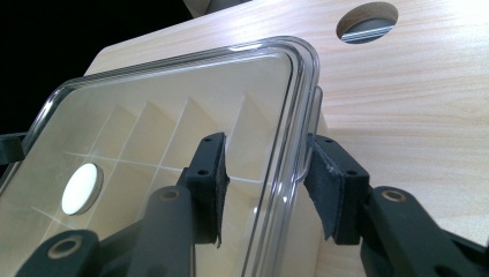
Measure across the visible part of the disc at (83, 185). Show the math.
Real size ≈ 3.6 cm
Opposite edges: (69, 215), (95, 164)
Size in the image = √((95 - 69)² + (215 - 164)²) = 57 px
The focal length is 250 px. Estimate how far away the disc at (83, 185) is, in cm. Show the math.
Distance = focal length · real size / size in the image = 250 · 3.6 / 57 = 15.8 cm
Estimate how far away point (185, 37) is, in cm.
37.8
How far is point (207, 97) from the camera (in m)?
0.191
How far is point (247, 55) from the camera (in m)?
0.150
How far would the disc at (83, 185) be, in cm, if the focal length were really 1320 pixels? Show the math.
Distance = focal length · real size / size in the image = 1320 · 3.6 / 57 = 83.4 cm
